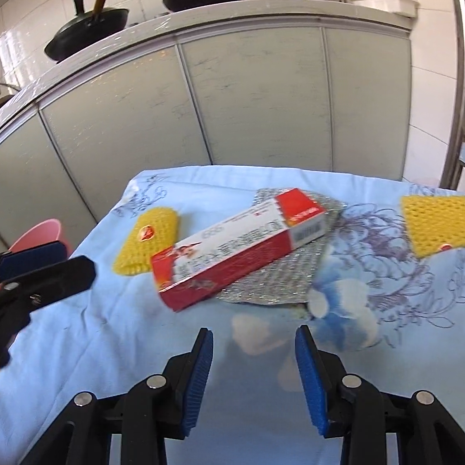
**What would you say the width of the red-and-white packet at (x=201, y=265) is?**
Close to 1.8 in.

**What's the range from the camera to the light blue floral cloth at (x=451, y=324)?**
The depth is 5.4 in.

